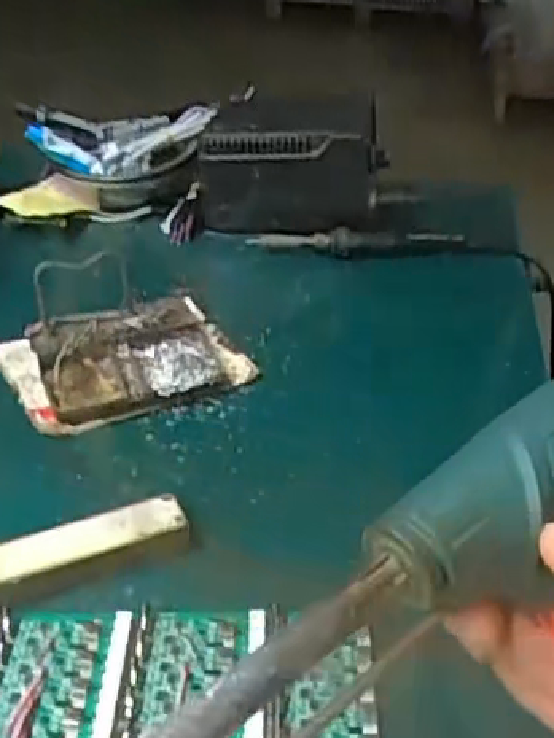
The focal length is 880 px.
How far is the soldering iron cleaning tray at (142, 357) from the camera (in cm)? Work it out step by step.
Endpoints: (11, 391), (221, 331)
Actual size: about 14.8 cm
Size in pixels = sqrt((221 - 11)^2 + (391 - 331)^2) = 218 px
Depth = focal length * actual size / size in pixels = 880 * 14.8 / 218 = 59.7 cm
